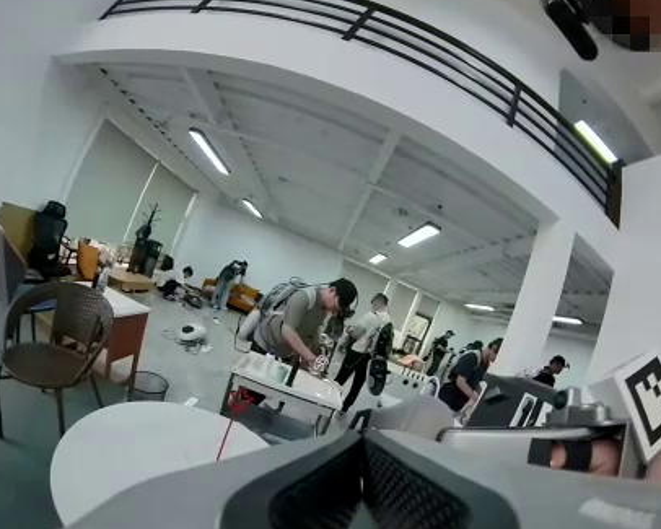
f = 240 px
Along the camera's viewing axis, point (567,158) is one hundred seventy-nine centimetres out.
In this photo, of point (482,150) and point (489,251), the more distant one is point (489,251).
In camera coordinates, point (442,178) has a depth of two hundred thirty-six centimetres.
